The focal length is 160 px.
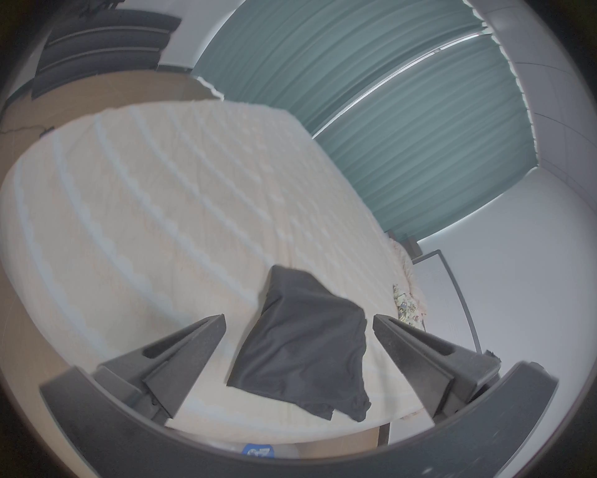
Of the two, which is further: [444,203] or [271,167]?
[444,203]

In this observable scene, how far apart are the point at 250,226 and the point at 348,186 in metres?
1.072

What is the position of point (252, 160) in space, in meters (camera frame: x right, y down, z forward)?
(-0.115, -0.196, 0.368)

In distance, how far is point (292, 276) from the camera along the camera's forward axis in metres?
0.258

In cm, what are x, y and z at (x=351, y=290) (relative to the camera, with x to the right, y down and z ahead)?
(15.6, 14.9, 44.9)

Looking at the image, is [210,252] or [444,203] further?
[444,203]

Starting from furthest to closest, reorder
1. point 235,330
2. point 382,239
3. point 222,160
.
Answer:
point 382,239, point 222,160, point 235,330

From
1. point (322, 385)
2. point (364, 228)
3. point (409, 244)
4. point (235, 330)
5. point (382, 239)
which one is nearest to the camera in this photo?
point (235, 330)

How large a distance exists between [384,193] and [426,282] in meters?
1.069

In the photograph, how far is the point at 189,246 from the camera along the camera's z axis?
0.600 feet

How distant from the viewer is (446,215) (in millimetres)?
1545

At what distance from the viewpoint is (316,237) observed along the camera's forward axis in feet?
1.417

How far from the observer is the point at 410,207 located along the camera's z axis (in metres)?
1.618

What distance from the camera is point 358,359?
0.295 metres

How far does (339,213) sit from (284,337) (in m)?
0.573

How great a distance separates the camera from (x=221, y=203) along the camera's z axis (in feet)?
0.820

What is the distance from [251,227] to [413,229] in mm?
2208

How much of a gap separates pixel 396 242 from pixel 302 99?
1.695 metres

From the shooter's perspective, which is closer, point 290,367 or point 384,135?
point 290,367

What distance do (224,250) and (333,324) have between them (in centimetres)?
23.9

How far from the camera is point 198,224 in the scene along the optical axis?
8.06 inches

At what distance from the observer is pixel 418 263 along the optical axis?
1603mm

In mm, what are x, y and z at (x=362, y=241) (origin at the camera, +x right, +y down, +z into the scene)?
(314, 11, 758)
